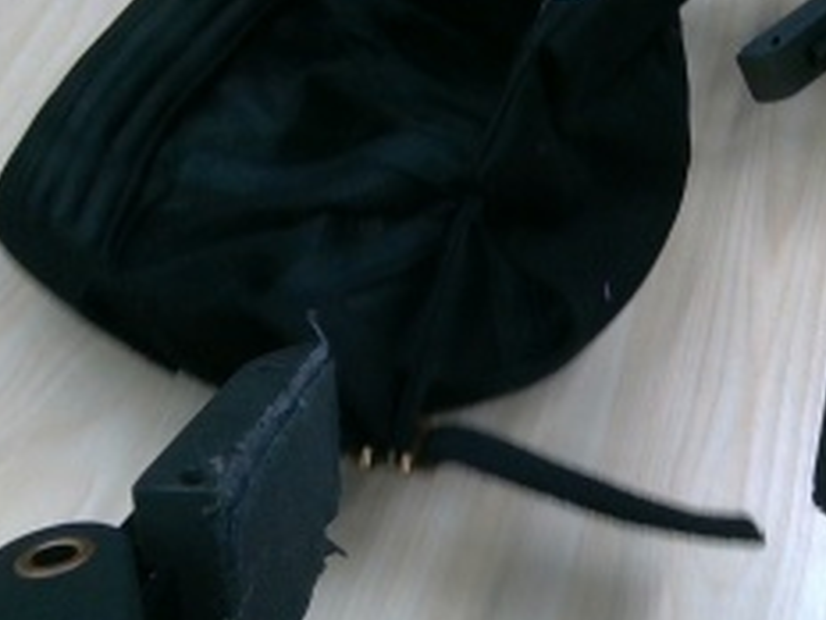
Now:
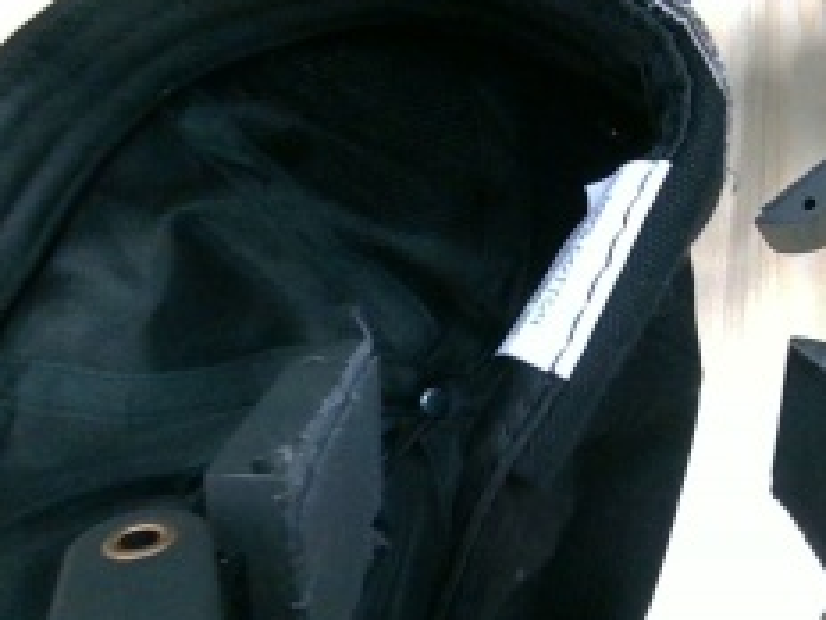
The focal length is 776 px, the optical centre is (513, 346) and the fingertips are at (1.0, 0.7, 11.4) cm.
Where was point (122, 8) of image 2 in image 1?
out of view
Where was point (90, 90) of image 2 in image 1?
out of view
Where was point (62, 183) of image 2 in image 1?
[238, 22]
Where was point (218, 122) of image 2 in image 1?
[353, 3]
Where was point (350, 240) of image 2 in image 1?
[433, 99]
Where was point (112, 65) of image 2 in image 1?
out of view
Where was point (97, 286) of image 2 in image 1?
[247, 109]
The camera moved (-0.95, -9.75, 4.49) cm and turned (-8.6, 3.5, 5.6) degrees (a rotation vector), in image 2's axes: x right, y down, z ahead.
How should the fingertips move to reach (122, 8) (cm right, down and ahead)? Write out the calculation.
Match in image 1: out of view, so can't triangulate
Depth by eye ≈ 17.5 cm
Right of the camera = (x - centre x) × depth / focal length = (122 - 513) × 17.5 / 776 = -8.8 cm
Down from the camera = (y - centre y) × depth / focal length = (8 - 346) × 17.5 / 776 = -7.6 cm
From the fingertips = (right, down, depth) - fingertips = (-8.8, -7.6, 17.5) - (1.0, 0.7, 11.4) = (-9.8, -8.3, 6.1) cm
Between the fingers? no
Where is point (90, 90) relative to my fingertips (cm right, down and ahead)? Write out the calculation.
Match in image 1: out of view, so can't triangulate
Depth by eye ≈ 18.5 cm
Right of the camera ≈ -10.2 cm
Down from the camera ≈ -6.2 cm
From the fingertips = (right, down, depth) - fingertips = (-10.2, -6.2, 18.5) - (1.0, 0.7, 11.4) = (-11.2, -6.9, 7.1) cm
Between the fingers? no
